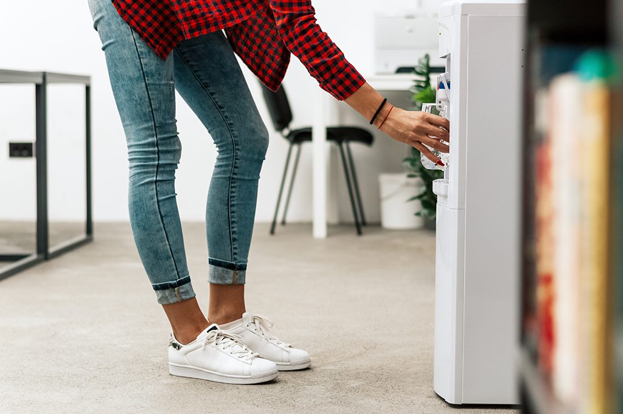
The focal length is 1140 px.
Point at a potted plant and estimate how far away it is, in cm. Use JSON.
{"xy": [415, 156], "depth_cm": 498.7}
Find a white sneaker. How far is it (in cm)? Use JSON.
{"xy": [218, 358], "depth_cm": 283.5}
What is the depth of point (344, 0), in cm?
567.3
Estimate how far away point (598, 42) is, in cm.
177.8
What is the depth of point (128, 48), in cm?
272.1
